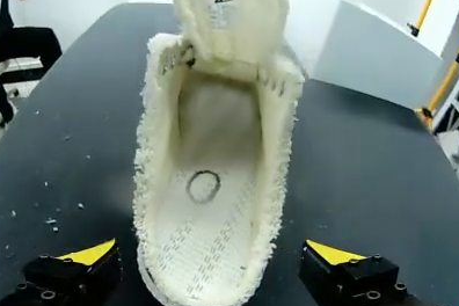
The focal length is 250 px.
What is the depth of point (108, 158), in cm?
18.9
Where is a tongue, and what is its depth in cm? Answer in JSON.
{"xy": [230, 14], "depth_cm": 16.6}
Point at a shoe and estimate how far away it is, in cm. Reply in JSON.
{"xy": [212, 152], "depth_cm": 20.0}
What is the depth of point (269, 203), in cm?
12.0
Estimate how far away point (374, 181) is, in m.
0.225
